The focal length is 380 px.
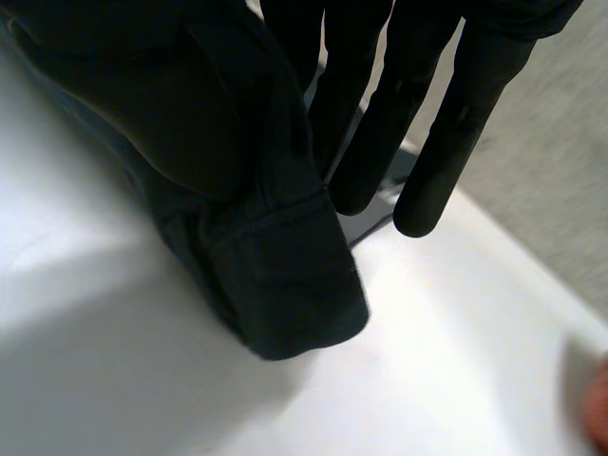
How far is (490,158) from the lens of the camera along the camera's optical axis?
1.839ft

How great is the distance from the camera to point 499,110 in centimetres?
54.1

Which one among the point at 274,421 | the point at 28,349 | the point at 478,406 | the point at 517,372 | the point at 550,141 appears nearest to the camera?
the point at 28,349

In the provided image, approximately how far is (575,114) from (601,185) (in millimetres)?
102

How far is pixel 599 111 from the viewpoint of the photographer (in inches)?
19.01

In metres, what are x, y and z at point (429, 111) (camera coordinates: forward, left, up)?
(0.590, -0.204, 0.179)

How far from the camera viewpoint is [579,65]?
1.587ft

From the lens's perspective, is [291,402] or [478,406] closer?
[291,402]

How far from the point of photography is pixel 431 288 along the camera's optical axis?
0.274m

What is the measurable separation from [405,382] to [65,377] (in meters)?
0.148

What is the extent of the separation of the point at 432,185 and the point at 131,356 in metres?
0.116

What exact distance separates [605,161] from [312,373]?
1.769 feet

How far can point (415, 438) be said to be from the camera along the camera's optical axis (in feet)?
0.541

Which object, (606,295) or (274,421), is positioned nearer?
(274,421)

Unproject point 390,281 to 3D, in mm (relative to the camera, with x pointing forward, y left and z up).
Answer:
(248, -60, -38)

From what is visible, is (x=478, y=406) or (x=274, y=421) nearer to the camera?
(x=274, y=421)

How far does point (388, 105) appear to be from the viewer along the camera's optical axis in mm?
136

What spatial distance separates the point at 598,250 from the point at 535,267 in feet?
0.299

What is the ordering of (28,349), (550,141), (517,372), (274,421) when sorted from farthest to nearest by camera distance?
(550,141) → (517,372) → (274,421) → (28,349)

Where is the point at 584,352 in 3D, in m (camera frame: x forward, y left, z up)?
(0.371, -0.284, -0.128)

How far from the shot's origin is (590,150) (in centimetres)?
49.6

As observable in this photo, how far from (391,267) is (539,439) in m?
0.131

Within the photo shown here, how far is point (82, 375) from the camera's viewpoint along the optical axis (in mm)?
112
